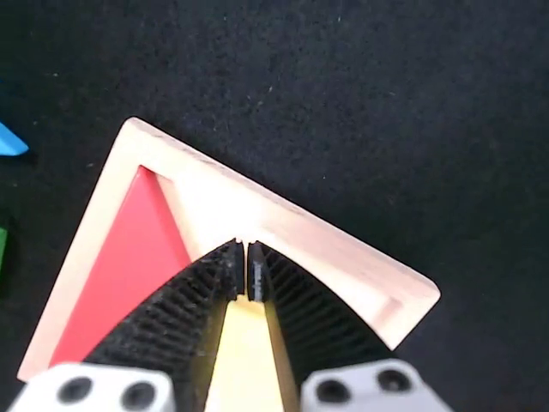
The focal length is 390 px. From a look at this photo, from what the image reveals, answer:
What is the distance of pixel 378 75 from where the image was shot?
12.2 centimetres

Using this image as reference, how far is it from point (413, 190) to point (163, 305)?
90 mm

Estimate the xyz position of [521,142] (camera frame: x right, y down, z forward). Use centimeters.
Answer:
(8.3, -1.9, 12.8)

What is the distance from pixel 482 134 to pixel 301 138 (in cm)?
5.9

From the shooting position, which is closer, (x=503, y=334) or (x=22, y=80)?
(x=22, y=80)

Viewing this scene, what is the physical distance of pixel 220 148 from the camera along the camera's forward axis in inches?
5.10

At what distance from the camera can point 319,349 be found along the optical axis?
3.33 inches

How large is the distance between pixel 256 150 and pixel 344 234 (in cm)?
4.3

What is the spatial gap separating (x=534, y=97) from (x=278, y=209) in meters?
0.089

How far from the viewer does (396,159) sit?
13.1cm

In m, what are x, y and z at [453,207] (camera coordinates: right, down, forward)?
(0.064, 0.003, 0.137)

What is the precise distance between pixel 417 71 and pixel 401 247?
0.061 metres

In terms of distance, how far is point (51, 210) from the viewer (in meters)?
0.140

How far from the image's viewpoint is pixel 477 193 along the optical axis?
0.135 meters

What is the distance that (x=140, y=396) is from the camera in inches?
2.96

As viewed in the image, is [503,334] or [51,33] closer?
[51,33]

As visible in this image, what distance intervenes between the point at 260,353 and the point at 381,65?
0.116 meters

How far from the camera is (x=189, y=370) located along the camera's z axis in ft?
0.264

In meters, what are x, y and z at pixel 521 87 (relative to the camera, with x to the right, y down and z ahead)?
(0.079, -0.035, 0.122)

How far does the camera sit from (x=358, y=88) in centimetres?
12.3
